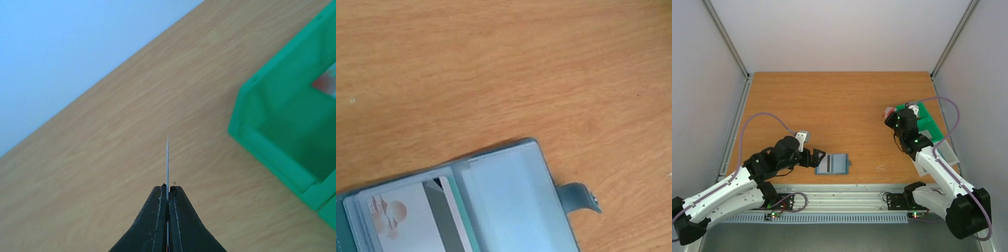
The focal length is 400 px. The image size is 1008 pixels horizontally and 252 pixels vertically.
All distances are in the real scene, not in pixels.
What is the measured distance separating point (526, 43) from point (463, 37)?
5.7 cm

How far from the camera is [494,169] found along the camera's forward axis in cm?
26.8

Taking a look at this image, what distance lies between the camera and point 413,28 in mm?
288

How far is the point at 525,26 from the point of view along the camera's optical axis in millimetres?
338

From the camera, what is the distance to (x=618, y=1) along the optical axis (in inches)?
16.00

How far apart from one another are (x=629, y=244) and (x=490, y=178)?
139mm

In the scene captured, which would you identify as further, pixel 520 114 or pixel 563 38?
pixel 563 38

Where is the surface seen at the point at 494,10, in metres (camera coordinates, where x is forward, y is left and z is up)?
(0.328, 0.008, 0.093)

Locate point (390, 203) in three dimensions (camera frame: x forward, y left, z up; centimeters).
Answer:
(22.7, 6.6, -4.5)

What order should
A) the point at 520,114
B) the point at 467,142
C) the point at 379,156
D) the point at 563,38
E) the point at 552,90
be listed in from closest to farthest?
the point at 379,156 < the point at 467,142 < the point at 520,114 < the point at 552,90 < the point at 563,38

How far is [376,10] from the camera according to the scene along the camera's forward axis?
27.9 cm

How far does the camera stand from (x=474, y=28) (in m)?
0.313

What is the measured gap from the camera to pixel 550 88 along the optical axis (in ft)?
1.081

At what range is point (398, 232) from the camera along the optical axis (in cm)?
22.3

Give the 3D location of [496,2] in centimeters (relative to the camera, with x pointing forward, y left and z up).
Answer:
(33.2, 0.6, 10.1)

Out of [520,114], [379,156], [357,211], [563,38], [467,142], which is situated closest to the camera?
[357,211]

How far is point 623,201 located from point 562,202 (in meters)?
0.070

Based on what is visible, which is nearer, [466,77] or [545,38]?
[466,77]

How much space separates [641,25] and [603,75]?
0.296 ft

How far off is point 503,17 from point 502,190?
14.7cm

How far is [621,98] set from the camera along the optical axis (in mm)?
365

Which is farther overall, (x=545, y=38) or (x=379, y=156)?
(x=545, y=38)

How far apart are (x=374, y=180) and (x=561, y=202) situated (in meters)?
0.127
